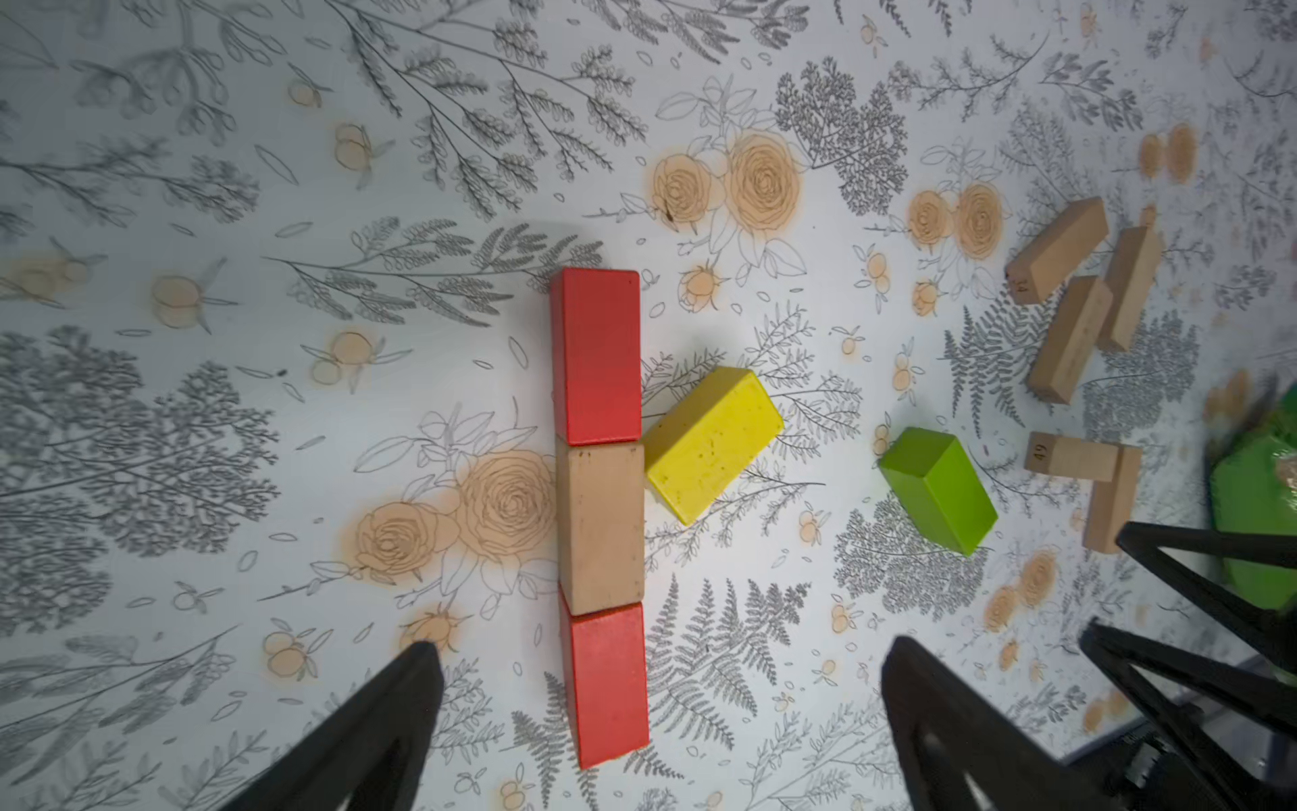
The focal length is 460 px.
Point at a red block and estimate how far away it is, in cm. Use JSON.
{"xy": [596, 355], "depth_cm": 16.1}
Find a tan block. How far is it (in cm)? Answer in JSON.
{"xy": [601, 526], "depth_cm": 16.8}
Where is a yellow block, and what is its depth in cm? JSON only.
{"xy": [713, 443], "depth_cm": 18.1}
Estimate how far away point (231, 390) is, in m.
0.15
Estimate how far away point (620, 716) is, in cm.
18.0
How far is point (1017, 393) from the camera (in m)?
0.29
